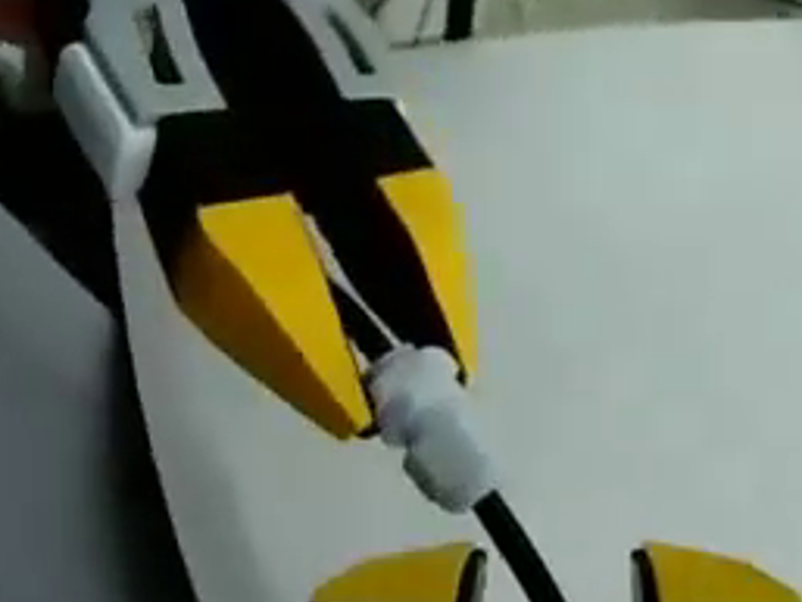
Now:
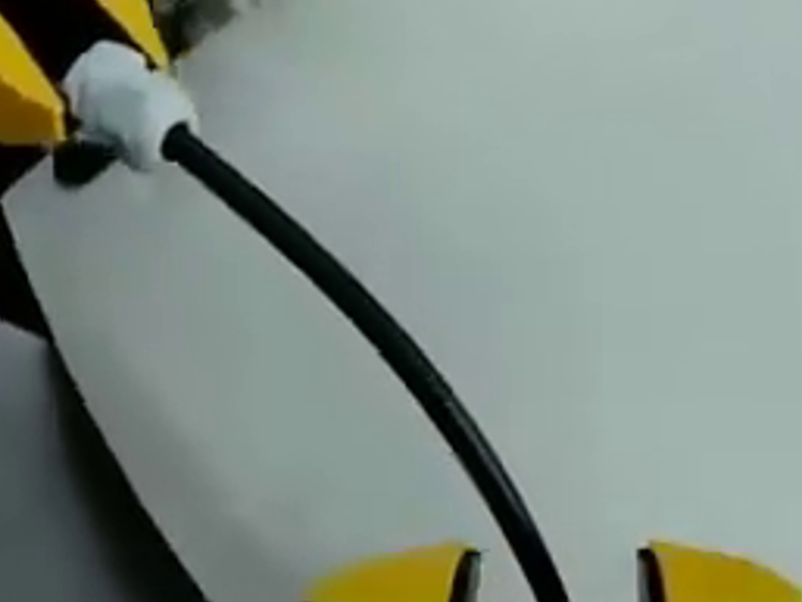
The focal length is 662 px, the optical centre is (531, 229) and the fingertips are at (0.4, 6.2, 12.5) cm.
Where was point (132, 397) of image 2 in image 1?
[188, 435]
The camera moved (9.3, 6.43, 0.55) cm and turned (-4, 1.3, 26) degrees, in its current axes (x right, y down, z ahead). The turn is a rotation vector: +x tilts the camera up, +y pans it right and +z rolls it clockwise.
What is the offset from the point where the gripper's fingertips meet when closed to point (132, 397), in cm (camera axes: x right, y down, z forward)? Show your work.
Match in image 1: (188, 435)
Lens distortion: too large to triangulate
Estimated depth ~ 27.5 cm
Right of the camera ~ -19.6 cm
Down from the camera ~ 8.3 cm
Offset = (right, down, depth) - fingertips = (-19.6, 8.3, 27.5) - (0.4, 6.2, 12.5) = (-20.0, 2.1, 15.0) cm
Is that point where the fingertips would close? no
